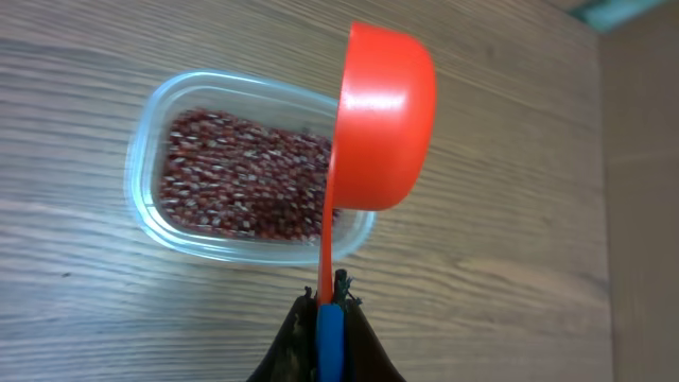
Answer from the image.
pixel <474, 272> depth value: 36.8 centimetres
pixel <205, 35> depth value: 29.5 centimetres
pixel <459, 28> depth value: 41.2 centimetres
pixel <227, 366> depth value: 26.5 centimetres
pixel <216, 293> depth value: 27.0 centimetres
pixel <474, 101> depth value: 40.4 centimetres
